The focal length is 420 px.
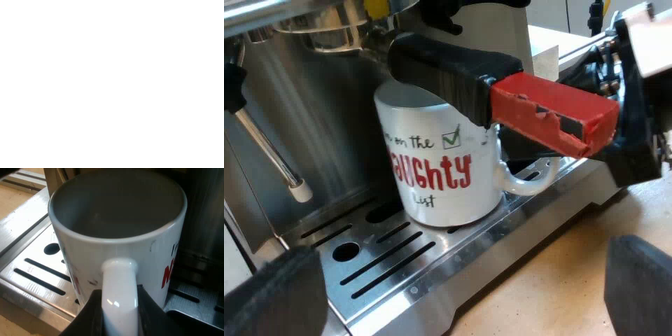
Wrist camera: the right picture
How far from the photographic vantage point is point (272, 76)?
0.920ft

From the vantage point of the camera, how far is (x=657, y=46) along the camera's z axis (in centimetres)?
23.0

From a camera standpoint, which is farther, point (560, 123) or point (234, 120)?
point (234, 120)

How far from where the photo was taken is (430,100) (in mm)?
264

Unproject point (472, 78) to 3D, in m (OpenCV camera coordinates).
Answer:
(0.008, -0.041, 0.173)

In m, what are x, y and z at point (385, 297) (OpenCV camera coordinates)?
(-0.043, 0.075, 0.268)

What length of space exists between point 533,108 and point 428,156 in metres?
0.126

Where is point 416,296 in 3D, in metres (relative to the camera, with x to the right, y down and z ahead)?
(-0.023, 0.075, 0.269)

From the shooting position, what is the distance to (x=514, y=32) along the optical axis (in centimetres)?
41.3

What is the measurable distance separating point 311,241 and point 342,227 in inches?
0.93

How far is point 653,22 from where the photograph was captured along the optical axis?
0.237m

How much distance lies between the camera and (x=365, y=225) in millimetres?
323

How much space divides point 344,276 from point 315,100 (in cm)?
12.5

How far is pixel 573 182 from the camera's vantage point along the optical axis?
34.3cm

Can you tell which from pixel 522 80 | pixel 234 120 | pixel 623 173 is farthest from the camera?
pixel 234 120

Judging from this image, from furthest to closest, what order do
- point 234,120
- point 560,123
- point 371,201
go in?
1. point 371,201
2. point 234,120
3. point 560,123

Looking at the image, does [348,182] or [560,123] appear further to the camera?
[348,182]

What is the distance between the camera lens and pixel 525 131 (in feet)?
0.535

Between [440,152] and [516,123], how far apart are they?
11.0 centimetres

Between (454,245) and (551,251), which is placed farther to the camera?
(551,251)

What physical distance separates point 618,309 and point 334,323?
194 millimetres

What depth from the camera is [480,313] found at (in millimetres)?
314

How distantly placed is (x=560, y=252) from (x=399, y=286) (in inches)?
5.78
